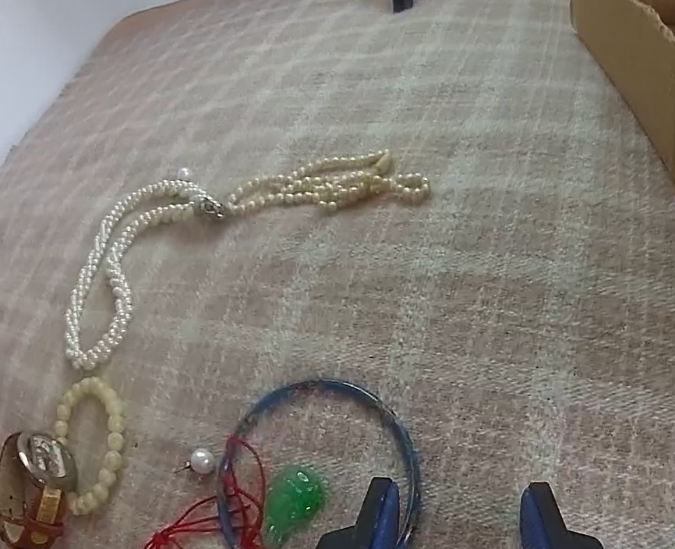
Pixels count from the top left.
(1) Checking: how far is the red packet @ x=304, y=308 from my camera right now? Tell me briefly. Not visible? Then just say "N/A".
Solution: N/A
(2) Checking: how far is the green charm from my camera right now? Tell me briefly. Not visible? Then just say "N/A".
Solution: Looking through the camera, the green charm is about 13.6 cm away.
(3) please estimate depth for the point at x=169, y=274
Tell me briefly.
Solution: The depth of the point at x=169, y=274 is 22.2 cm.
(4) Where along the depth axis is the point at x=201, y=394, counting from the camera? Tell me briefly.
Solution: From the lens, the point at x=201, y=394 is about 17.5 cm away.
